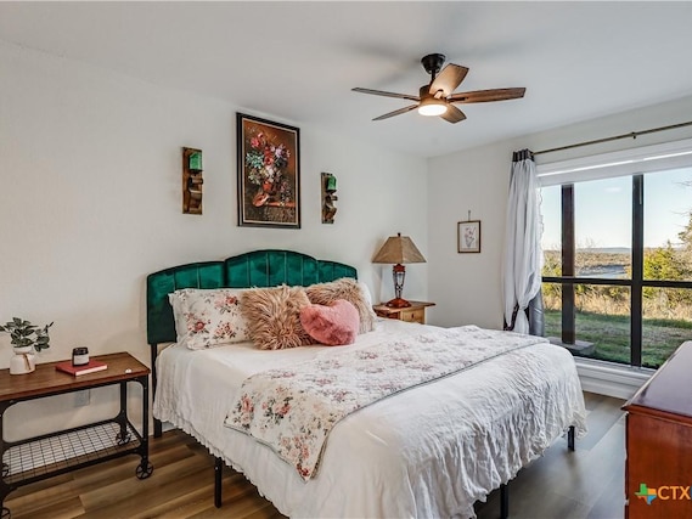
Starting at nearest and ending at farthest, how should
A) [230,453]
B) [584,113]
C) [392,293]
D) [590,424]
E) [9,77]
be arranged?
[230,453], [9,77], [590,424], [584,113], [392,293]

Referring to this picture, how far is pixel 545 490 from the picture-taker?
2125mm

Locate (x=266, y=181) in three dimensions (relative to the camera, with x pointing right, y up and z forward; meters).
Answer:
(-0.69, 0.68, 3.43)

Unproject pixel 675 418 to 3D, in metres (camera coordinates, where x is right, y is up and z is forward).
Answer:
(0.85, -0.41, 1.00)

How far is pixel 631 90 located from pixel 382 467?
3.33m

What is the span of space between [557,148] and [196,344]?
3653 millimetres

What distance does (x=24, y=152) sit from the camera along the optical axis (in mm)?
2356

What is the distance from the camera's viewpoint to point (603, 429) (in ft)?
9.37

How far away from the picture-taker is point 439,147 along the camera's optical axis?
4496 millimetres

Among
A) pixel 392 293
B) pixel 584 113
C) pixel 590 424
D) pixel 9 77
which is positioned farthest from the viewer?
pixel 392 293

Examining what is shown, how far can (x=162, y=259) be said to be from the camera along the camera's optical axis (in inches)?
114

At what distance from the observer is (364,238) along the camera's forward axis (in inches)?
169

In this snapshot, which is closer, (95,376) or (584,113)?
(95,376)

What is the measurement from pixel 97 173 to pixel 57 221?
0.40 metres

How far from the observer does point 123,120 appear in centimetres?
271

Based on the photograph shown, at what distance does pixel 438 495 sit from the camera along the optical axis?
1.44 meters

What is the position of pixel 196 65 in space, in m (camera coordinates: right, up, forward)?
(-0.97, 1.26, 2.56)

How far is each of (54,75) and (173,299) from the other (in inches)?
61.3

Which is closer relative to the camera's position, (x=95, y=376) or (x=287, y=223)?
(x=95, y=376)

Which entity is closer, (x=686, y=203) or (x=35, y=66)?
(x=35, y=66)

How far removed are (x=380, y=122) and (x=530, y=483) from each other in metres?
2.99

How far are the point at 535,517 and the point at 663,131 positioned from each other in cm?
314

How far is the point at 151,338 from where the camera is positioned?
2.78m
